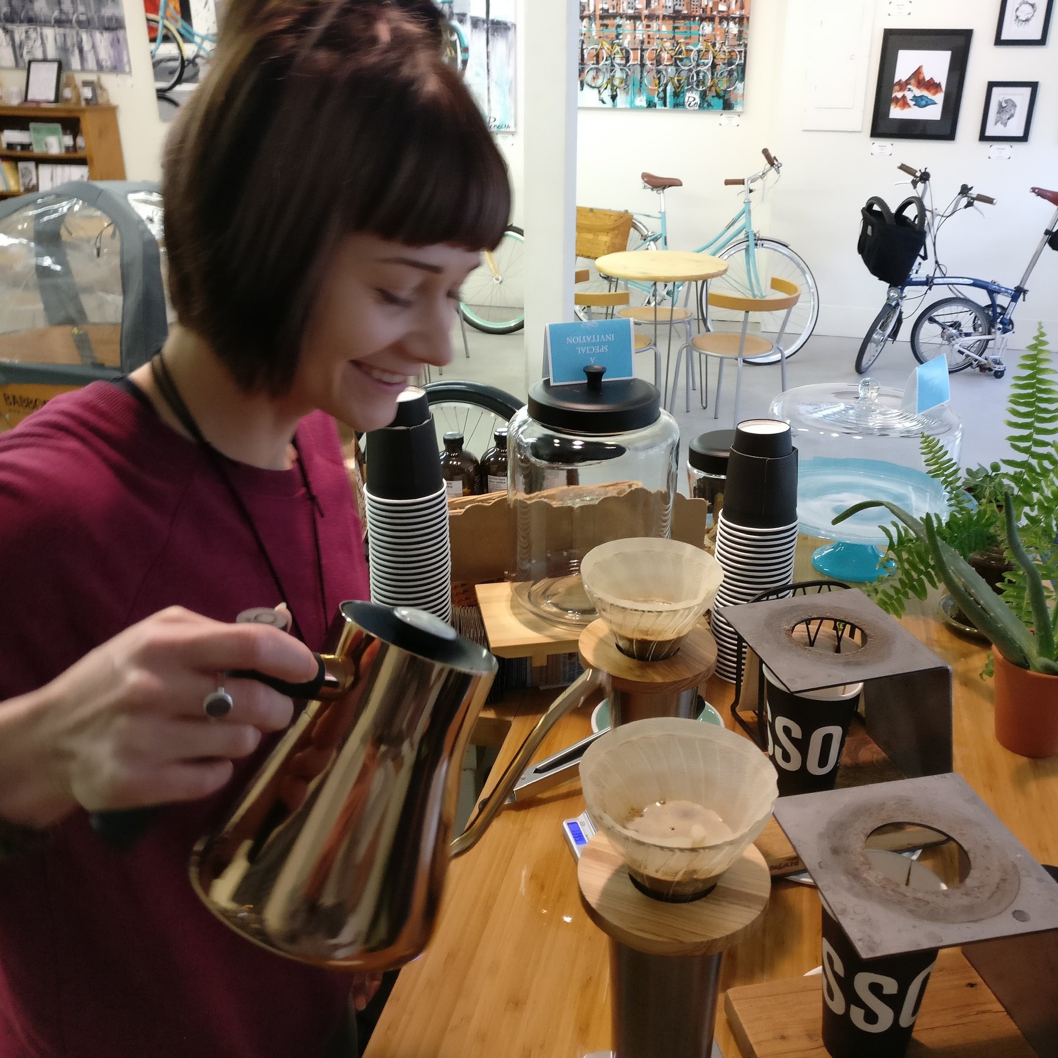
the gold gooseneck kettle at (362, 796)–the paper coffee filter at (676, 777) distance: 7.9 inches
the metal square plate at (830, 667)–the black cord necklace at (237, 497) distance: 16.8 inches
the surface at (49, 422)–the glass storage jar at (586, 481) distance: 28.9 inches
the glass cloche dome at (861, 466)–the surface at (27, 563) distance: 47.2 inches
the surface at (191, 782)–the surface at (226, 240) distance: 11.4 inches
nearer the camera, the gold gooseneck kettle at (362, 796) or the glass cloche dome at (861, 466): The gold gooseneck kettle
